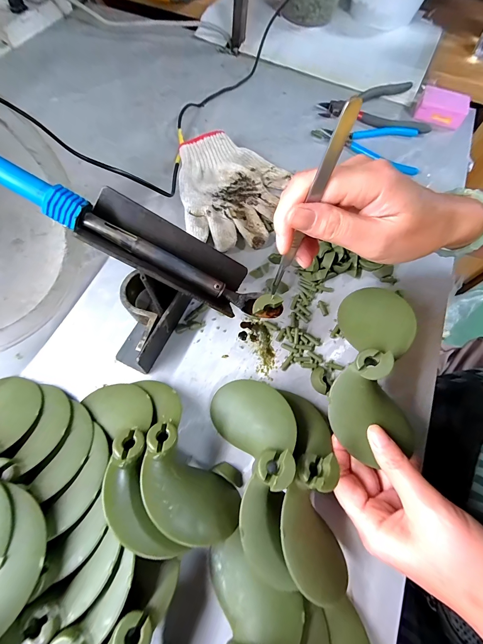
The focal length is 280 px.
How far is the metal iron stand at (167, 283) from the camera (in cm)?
25.3
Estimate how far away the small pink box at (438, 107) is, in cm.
46.6
